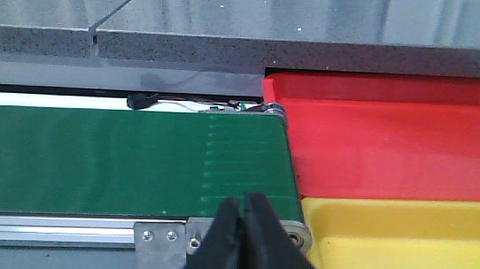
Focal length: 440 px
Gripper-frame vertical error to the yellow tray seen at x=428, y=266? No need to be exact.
16cm down
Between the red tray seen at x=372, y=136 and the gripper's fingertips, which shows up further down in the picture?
The gripper's fingertips
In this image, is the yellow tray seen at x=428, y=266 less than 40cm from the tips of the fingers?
Yes
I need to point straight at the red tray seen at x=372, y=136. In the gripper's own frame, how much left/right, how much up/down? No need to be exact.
15cm to the right / 14cm down
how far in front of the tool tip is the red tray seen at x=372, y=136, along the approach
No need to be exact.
37cm
